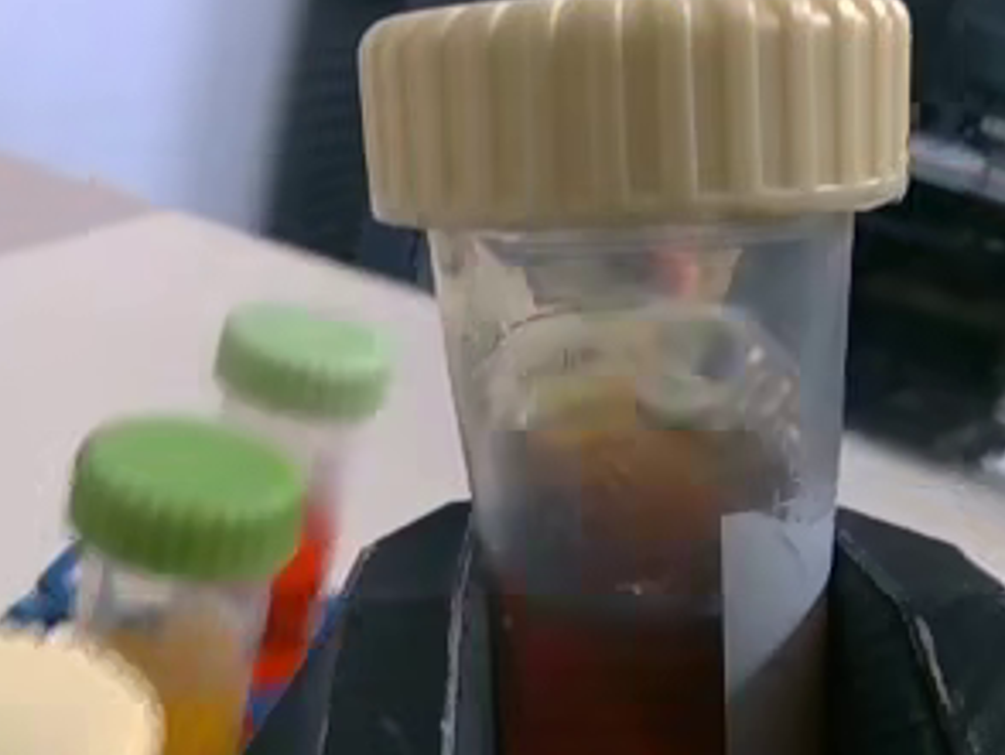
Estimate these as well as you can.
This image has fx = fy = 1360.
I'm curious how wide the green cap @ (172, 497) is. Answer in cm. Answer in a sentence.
The real width of the green cap @ (172, 497) is roughly 3 centimetres.
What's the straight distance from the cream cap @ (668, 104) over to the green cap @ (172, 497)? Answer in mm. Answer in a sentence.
Measured point to point, the cream cap @ (668, 104) and the green cap @ (172, 497) are 143 millimetres apart.
